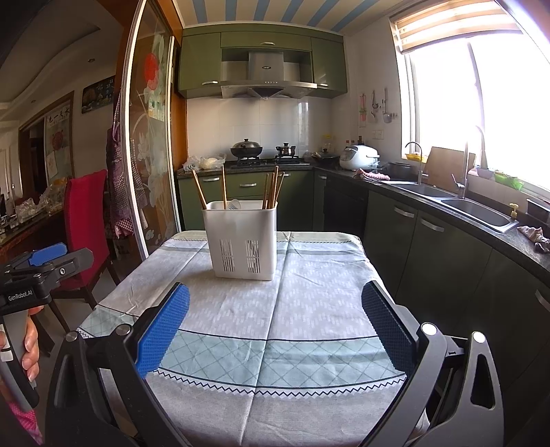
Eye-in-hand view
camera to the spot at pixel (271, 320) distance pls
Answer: 0.33 meters
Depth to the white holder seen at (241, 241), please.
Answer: 0.40 meters
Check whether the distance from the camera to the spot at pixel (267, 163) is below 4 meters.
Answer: yes
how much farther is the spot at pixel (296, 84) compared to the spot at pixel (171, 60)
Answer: 0.43 meters
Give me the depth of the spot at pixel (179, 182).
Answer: 1.74 meters
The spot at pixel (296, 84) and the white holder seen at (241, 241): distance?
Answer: 1.91 meters
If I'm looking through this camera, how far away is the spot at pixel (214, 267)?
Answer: 0.44 meters
